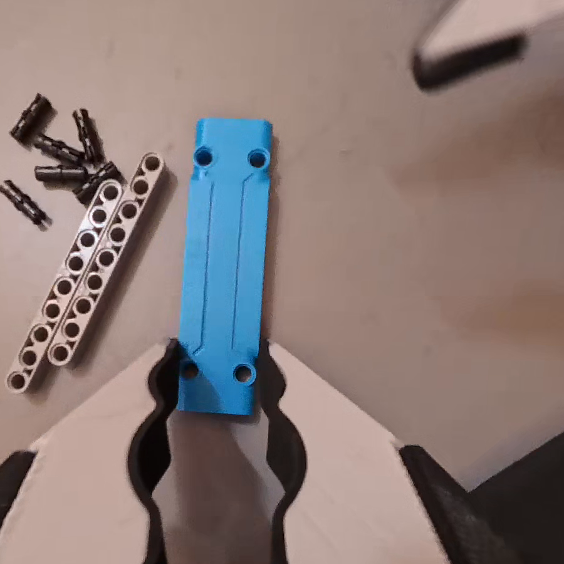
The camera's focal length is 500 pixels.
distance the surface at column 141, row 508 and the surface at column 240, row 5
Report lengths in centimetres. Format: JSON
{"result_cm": 16}

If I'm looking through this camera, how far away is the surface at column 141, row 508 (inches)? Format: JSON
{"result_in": 3}

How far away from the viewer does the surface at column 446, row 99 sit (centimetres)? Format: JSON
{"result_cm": 18}

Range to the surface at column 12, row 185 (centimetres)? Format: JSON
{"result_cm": 16}

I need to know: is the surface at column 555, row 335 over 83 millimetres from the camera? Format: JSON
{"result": true}

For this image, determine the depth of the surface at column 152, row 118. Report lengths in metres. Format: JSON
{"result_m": 0.17}

